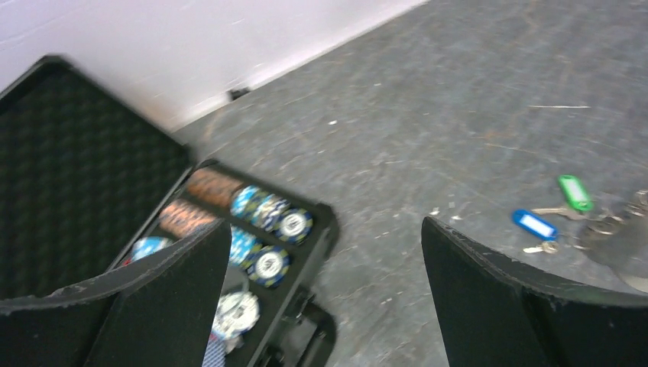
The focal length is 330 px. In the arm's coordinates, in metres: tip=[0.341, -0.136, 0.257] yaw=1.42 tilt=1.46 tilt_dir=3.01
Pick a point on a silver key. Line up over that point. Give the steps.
Silver key: at (563, 210)
Spot straight below the gripper: (374, 323)
Error right in the image ~ 0.223 m
Error up in the image ~ 0.108 m
Image right, in the arm's axes = (cos(yaw), sin(yaw)) = (cos(1.42), sin(1.42)) = (0.150, 0.989)
Image up, in the arm's axes = (-sin(yaw), cos(yaw)) = (-0.989, 0.150)
Move = error right * image right + error up * image up = 0.223 * (0.150, 0.989) + 0.108 * (-0.989, 0.150) = (-0.073, 0.237) m
New position = tip + move = (0.341, -0.136) + (-0.073, 0.237) = (0.268, 0.101) m
Length of the move = sqrt((-0.073)**2 + 0.237**2) = 0.248 m
Lined up to begin with (within 0.02 m)? 0.248 >= 0.02, so no
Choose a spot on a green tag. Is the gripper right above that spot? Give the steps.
Green tag: at (577, 195)
Spot straight below the gripper: (374, 323)
Error right in the image ~ 0.240 m
Error up in the image ~ 0.122 m
Image right, in the arm's axes = (cos(yaw), sin(yaw)) = (cos(1.42), sin(1.42)) = (0.150, 0.989)
Image up, in the arm's axes = (-sin(yaw), cos(yaw)) = (-0.989, 0.150)
Move = error right * image right + error up * image up = 0.240 * (0.150, 0.989) + 0.122 * (-0.989, 0.150) = (-0.085, 0.256) m
New position = tip + move = (0.341, -0.136) + (-0.085, 0.256) = (0.256, 0.120) m
Length of the move = sqrt((-0.085)**2 + 0.256**2) = 0.270 m
Lined up (within 0.02 m)? 0.270 >= 0.02, so no
